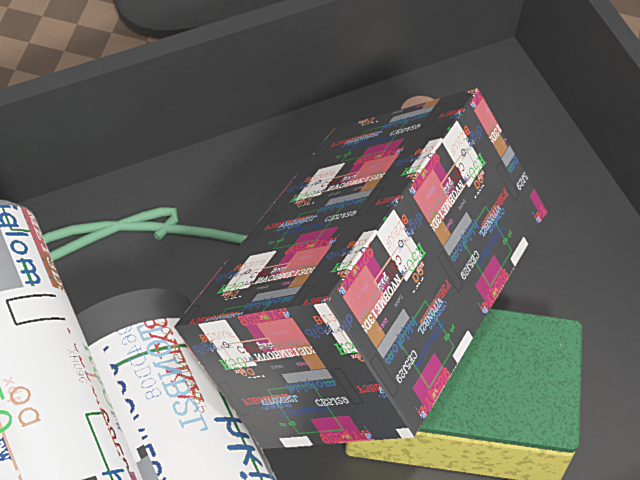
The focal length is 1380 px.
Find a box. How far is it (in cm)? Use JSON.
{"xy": [367, 277], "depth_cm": 46.8}
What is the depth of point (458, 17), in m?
0.681
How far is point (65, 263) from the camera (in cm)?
62.8
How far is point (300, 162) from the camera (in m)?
0.666
